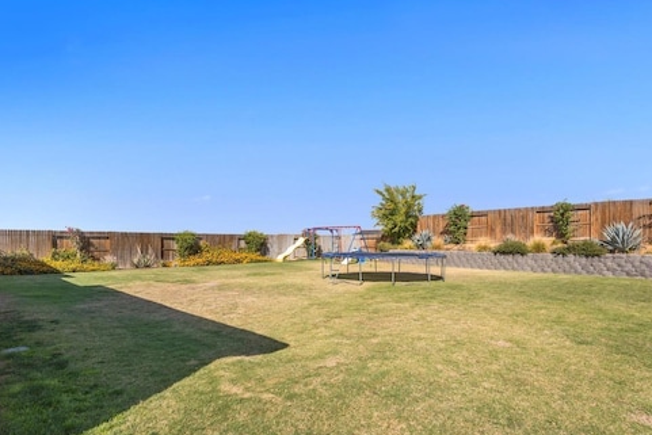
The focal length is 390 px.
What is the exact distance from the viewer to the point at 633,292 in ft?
27.9

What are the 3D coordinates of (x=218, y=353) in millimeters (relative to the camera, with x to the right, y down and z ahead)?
(-1301, 1655, 4612)

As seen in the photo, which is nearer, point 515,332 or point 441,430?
point 441,430

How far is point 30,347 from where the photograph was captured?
4.84 metres

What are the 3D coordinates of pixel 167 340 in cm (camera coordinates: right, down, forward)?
(-215, 169, 519)

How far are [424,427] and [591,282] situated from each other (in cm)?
1002

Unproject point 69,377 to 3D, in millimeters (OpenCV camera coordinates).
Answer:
(-2519, 1579, 3753)

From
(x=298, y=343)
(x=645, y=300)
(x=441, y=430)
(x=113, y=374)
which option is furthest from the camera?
(x=645, y=300)

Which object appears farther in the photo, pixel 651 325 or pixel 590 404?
pixel 651 325

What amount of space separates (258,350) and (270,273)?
987 centimetres

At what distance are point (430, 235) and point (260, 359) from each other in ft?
53.2

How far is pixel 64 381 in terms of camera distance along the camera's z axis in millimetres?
3636

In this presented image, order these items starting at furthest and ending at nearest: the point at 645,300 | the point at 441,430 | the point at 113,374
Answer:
the point at 645,300
the point at 113,374
the point at 441,430

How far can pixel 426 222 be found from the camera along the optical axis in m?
20.9

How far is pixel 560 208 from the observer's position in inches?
605

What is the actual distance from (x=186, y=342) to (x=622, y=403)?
15.9 ft

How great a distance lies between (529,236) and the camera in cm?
1661

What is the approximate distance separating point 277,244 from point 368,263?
8.02m

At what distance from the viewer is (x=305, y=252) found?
1014 inches

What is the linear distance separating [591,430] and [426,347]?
208 centimetres

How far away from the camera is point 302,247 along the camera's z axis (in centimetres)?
2566

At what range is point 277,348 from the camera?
4731mm

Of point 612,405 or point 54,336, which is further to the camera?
point 54,336
